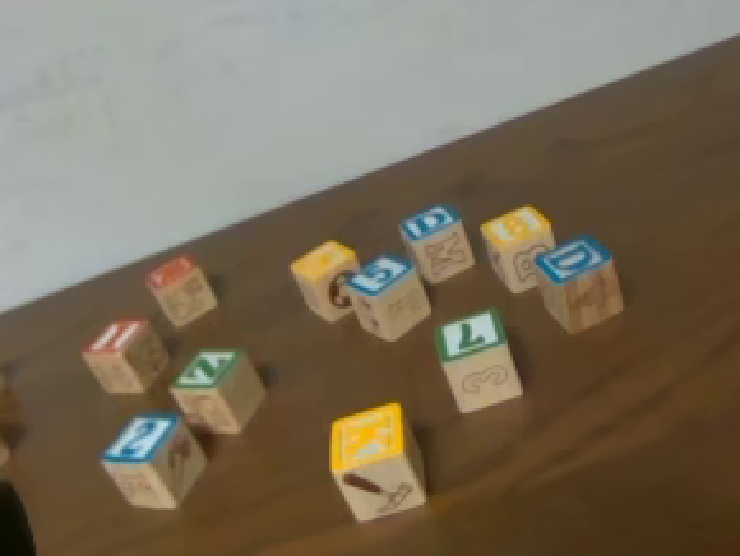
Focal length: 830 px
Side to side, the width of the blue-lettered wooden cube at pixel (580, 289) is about 3.6 centimetres.
